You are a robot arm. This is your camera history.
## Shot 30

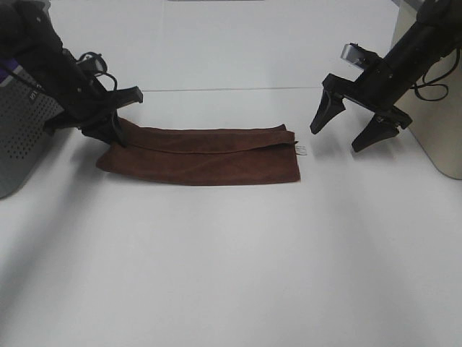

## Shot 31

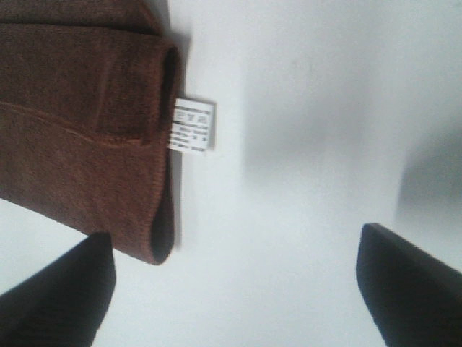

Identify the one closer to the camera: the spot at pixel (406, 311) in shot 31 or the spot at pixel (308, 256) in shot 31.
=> It looks like the spot at pixel (406, 311) in shot 31 is nearer.
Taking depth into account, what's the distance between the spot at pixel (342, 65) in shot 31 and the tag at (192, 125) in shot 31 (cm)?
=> The distance is about 7.7 centimeters.
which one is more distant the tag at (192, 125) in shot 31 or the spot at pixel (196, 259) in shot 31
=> I think the spot at pixel (196, 259) in shot 31.
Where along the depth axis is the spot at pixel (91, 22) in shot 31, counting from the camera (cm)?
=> Around 18.3 centimeters.
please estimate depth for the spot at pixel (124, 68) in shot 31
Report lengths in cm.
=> 17.4 centimeters.
